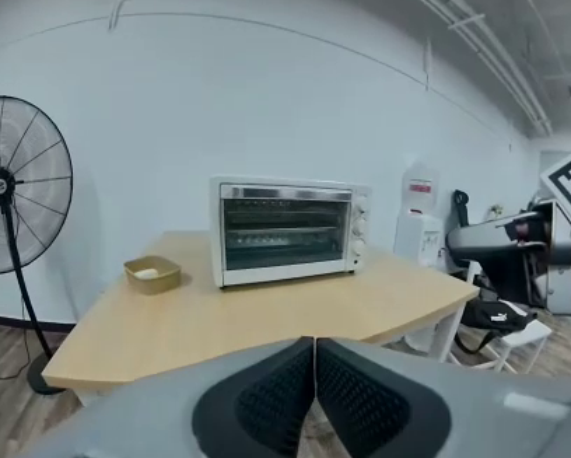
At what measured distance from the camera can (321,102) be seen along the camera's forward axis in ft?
4.479

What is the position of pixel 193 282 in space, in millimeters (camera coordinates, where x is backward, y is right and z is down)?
(-547, -249, 141)

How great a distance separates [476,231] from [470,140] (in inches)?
116.11

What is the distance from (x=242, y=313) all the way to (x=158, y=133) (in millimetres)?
1193

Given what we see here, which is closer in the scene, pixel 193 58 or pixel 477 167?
pixel 193 58

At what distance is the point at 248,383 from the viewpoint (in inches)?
2.59

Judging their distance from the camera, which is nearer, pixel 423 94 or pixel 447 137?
pixel 423 94

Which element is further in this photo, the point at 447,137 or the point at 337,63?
the point at 447,137

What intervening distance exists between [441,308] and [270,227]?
0.470m

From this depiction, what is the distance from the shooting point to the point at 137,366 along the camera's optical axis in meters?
0.255

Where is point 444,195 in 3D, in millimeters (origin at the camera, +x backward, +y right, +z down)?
(-1893, 1702, -381)

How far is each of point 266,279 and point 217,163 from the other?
959 millimetres

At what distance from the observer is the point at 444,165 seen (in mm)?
1830

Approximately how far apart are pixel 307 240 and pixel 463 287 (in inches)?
19.86

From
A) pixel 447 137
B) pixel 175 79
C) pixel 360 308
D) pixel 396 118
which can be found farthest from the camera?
pixel 447 137

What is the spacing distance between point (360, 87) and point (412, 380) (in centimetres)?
189.2

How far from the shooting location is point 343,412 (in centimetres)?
7.4

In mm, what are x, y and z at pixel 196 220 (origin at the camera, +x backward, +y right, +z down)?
(-1251, -537, -52)

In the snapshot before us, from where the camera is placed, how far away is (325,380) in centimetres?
9.0

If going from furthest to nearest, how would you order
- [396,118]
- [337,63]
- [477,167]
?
[477,167], [396,118], [337,63]

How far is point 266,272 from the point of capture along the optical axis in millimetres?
517

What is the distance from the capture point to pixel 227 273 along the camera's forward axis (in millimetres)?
489

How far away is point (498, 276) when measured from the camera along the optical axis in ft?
0.544
